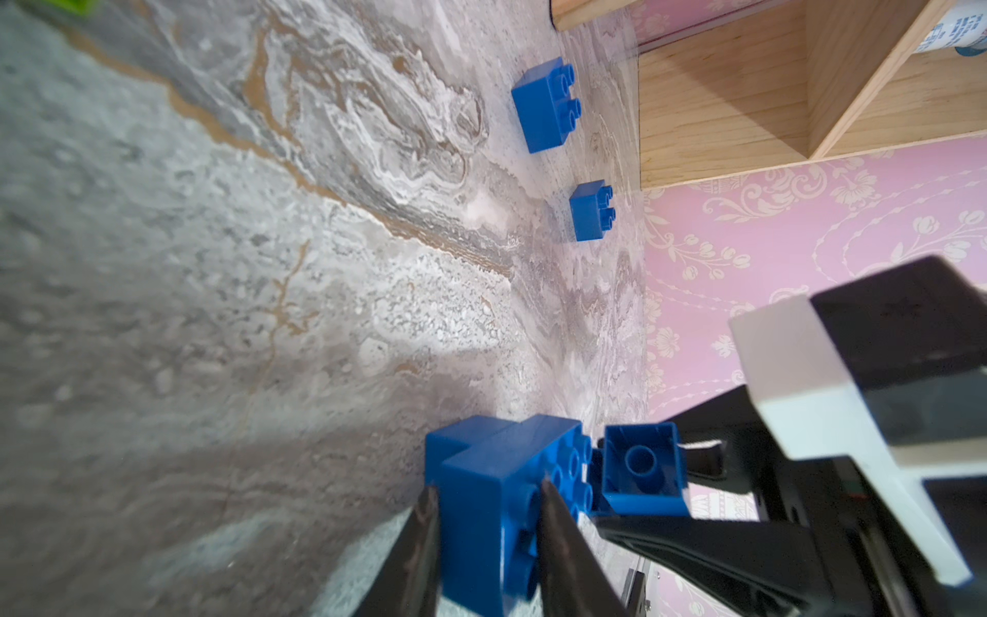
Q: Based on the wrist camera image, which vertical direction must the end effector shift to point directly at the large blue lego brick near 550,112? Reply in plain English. The answer is up.
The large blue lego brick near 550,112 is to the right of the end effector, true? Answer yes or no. Yes
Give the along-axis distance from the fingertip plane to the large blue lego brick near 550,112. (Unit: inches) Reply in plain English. Around 5.3 inches to go.
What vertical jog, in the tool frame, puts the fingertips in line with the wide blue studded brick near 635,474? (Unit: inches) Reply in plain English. For the arm to point straight at the wide blue studded brick near 635,474, its up/down shift in the tool frame is 1.5 inches down.
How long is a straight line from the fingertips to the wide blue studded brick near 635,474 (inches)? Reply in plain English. The wide blue studded brick near 635,474 is 3.2 inches away.
